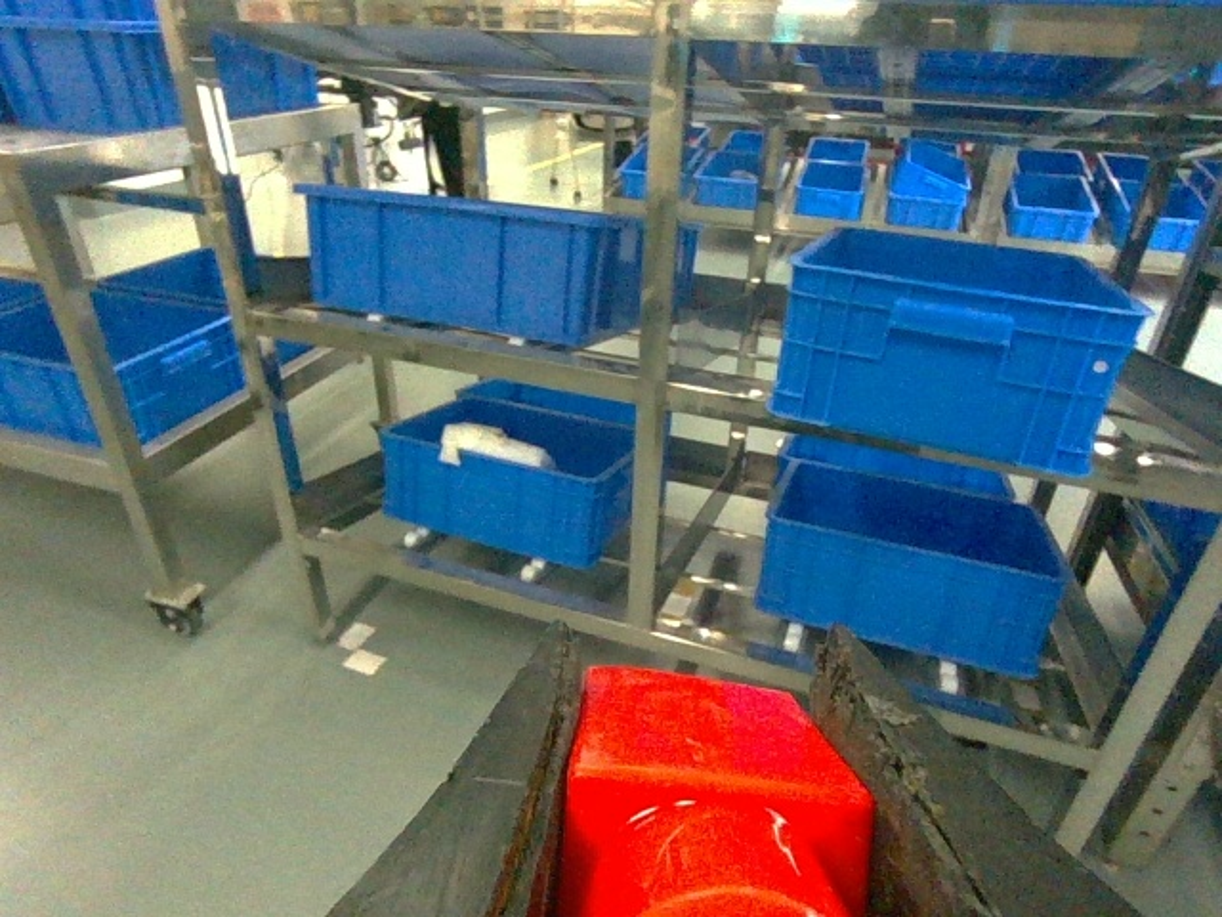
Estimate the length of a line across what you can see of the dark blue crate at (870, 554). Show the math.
True size ≈ 41.1 cm
Endpoints: (769, 530), (1058, 600)
Size in the image = sqrt((1058 - 769)^2 + (600 - 530)^2) = 297 px
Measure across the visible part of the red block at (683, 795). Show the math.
True size ≈ 3.0 cm
Endpoints: (567, 790), (871, 805)
Size in the image = sqrt((871 - 567)^2 + (805 - 790)^2) = 304 px
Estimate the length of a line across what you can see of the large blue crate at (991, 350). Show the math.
True size ≈ 30.9 cm
Endpoints: (788, 311), (1117, 375)
Size in the image = sqrt((1117 - 788)^2 + (375 - 311)^2) = 335 px
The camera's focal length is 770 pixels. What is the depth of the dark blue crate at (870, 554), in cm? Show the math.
Depth = focal length * true size / size in the image = 770 * 41.1 / 297 = 106.6 cm
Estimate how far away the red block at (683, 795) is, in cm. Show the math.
Depth = focal length * true size / size in the image = 770 * 3.0 / 304 = 7.6 cm
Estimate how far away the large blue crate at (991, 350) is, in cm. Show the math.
Depth = focal length * true size / size in the image = 770 * 30.9 / 335 = 71.0 cm
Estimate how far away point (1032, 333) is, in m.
0.708
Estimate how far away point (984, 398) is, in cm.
74.7
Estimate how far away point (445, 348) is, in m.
1.055
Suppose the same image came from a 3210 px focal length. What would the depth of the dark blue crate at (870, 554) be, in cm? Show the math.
Depth = focal length * true size / size in the image = 3210 * 41.1 / 297 = 444.2 cm
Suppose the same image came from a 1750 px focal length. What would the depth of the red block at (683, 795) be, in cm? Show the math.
Depth = focal length * true size / size in the image = 1750 * 3.0 / 304 = 17.3 cm
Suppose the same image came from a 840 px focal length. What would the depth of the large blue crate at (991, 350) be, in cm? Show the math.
Depth = focal length * true size / size in the image = 840 * 30.9 / 335 = 77.5 cm
